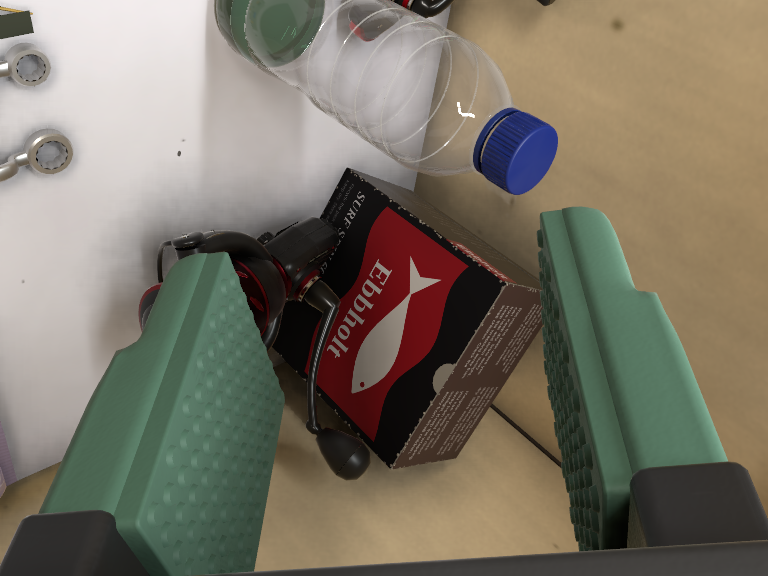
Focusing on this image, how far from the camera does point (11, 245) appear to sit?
15.57 inches

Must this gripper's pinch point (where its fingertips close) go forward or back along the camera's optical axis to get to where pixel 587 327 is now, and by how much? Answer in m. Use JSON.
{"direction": "back", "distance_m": 0.037}

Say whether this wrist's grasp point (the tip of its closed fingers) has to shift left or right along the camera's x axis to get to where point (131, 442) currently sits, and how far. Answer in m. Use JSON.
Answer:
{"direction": "left", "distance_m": 0.034}

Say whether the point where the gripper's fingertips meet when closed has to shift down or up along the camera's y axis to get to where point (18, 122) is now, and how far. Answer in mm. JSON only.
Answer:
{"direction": "up", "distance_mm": 86}

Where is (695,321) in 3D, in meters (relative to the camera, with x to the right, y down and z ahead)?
(0.191, 0.021, 0.450)

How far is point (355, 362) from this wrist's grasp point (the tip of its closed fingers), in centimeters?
38.6

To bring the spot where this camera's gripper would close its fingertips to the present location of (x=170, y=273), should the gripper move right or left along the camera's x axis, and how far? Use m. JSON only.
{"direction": "left", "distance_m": 0.037}

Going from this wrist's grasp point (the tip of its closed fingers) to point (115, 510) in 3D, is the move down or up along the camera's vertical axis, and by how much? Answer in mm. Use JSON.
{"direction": "down", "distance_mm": 21}

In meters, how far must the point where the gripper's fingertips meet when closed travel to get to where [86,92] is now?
0.308

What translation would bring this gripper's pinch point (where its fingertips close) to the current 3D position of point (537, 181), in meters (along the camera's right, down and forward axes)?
(0.063, -0.050, 0.180)

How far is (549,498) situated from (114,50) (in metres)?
0.420

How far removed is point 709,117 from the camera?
40.5 centimetres

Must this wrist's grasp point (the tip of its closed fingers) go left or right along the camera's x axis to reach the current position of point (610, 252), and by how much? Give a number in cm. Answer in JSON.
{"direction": "right", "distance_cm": 3.0}

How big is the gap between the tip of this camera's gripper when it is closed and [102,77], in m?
0.308

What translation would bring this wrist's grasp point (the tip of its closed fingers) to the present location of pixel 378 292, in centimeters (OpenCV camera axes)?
(-0.6, -0.2, 37.7)

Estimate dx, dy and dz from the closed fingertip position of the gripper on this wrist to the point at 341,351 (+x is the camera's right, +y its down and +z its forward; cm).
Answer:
(-3.3, 4.0, 39.1)

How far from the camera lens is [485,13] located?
0.497 meters

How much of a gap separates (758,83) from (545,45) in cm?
13.6

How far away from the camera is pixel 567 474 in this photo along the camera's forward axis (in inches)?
4.39

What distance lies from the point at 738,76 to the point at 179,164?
315mm
